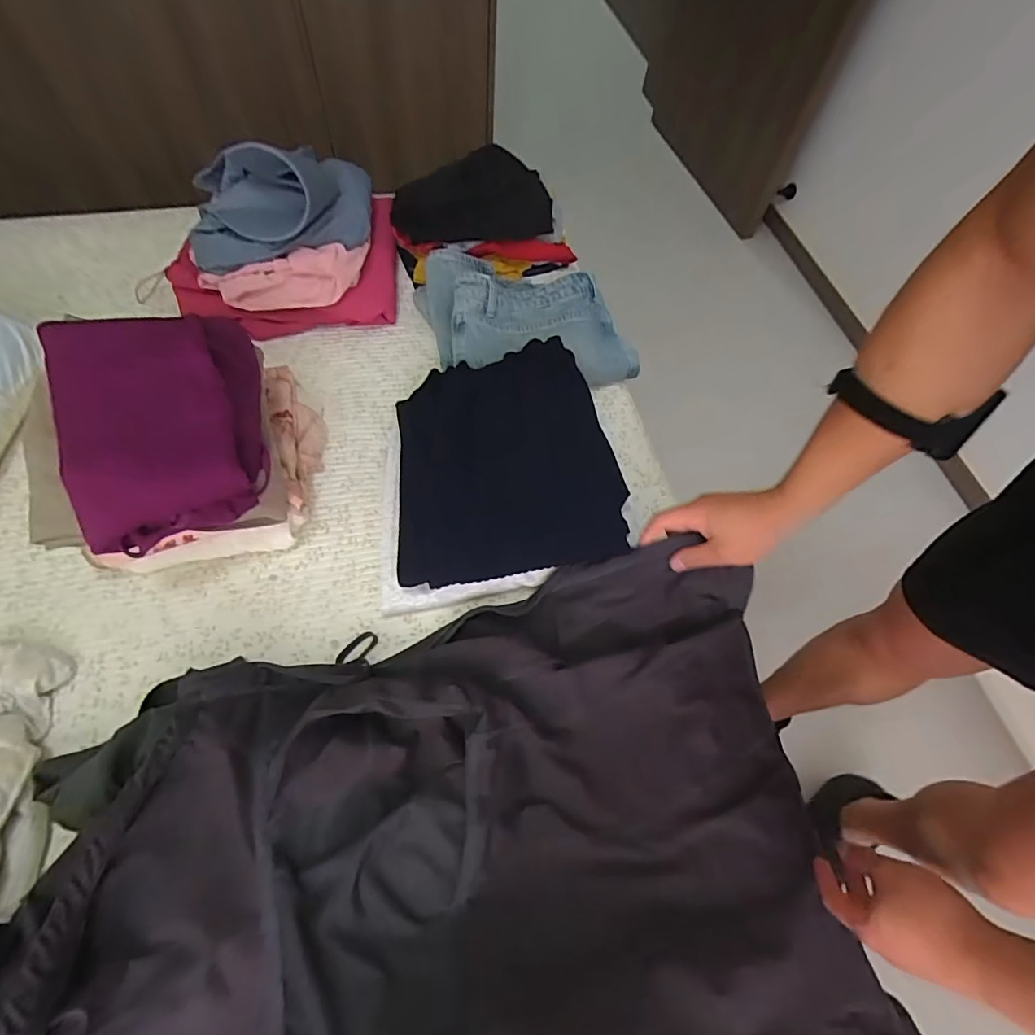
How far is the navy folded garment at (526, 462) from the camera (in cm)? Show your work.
Edges: (528, 342), (528, 573)
Physical size: about 27.8 cm
Apparent size = 573 - 342 = 231 px
Focal length: about 510 px
Distance from the camera = focal length * physical size / apparent size = 510 * 27.8 / 231 = 61.4 cm
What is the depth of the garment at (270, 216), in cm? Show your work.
Edges: (190, 233), (372, 197)
Physical size: about 26.3 cm
Apparent size = sqrt((372 - 190)^2 + (233 - 197)^2) = 186 px
Distance from the camera = focal length * physical size / apparent size = 510 * 26.3 / 186 = 72.1 cm
